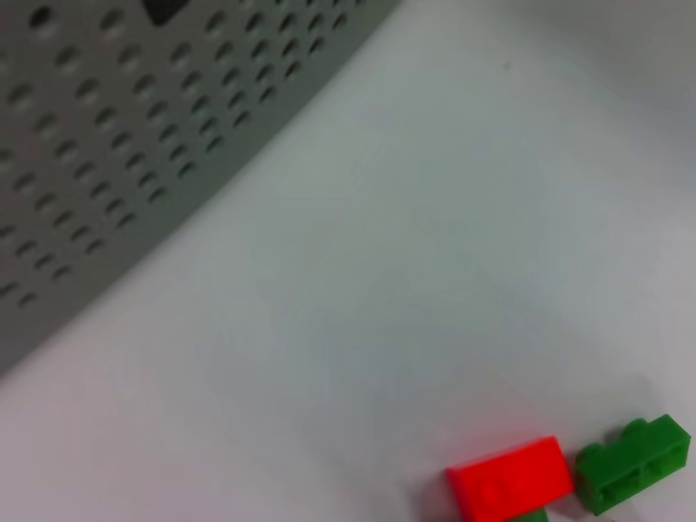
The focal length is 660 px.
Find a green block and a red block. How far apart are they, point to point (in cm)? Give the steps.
Green block: pixel (631, 467), depth: about 18.0 cm
Red block: pixel (508, 477), depth: about 17.8 cm
Gap in the image plane: about 3.4 cm
Depth gap = 18.0 - 17.8 = 0.2 cm
Distance = sqrt(gap in the image plane^2 + depth gap^2) = sqrt(3.4^2 + 0.2^2) = 3.4 cm
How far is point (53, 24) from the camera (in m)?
0.107
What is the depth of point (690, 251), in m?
0.213
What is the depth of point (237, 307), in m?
0.204
